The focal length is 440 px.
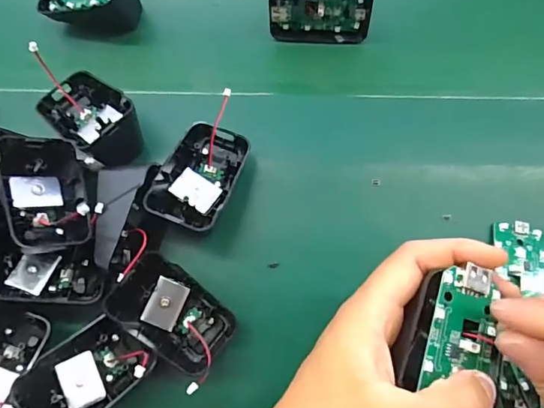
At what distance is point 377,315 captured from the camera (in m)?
0.19

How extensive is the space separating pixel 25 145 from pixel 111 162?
4.9 centimetres

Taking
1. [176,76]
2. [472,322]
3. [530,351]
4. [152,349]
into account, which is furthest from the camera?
[176,76]

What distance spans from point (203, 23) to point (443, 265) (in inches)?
9.99

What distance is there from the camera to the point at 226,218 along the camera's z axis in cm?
29.6

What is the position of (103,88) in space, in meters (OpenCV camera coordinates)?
(-0.111, -0.076, 0.288)

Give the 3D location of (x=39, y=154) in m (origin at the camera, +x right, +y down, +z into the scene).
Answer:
(-0.141, -0.030, 0.267)

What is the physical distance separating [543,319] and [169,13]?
1.031 feet

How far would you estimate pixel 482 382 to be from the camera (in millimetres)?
176

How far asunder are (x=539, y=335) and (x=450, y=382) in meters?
0.04

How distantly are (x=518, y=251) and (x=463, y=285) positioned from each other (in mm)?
107

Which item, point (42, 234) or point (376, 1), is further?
point (376, 1)

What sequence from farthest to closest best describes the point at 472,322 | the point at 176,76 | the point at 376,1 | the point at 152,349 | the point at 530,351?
the point at 376,1
the point at 176,76
the point at 152,349
the point at 472,322
the point at 530,351

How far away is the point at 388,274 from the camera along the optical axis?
0.20 m

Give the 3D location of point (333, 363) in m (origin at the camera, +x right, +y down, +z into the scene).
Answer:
(0.025, 0.065, 0.181)

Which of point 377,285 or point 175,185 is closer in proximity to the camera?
point 377,285

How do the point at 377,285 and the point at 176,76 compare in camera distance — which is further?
the point at 176,76

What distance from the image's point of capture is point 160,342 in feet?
0.86

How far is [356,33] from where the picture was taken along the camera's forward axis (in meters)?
0.32

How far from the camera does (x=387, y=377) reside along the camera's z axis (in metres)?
0.18

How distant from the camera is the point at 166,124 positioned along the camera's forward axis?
0.31 metres

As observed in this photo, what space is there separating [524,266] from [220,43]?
0.26 meters

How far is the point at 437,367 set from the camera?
7.23 inches
